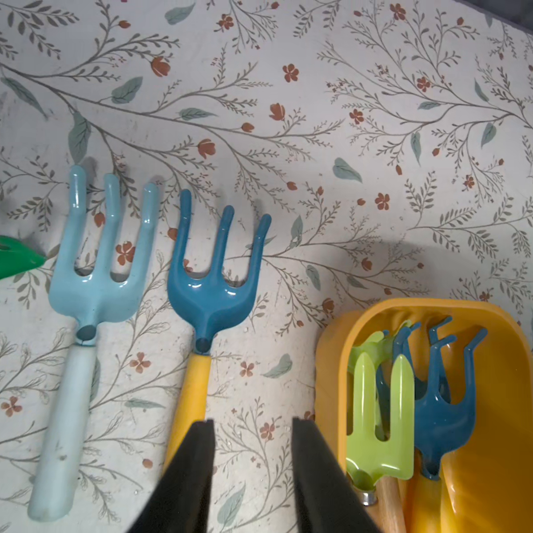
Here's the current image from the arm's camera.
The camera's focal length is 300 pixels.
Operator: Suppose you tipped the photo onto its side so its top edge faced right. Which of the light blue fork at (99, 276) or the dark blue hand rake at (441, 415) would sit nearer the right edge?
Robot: the light blue fork
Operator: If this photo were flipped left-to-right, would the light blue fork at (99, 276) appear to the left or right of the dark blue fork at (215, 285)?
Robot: right
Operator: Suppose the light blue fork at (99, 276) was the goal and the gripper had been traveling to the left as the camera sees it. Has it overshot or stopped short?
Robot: stopped short
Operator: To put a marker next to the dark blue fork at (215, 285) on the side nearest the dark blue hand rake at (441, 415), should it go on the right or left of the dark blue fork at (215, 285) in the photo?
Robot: right
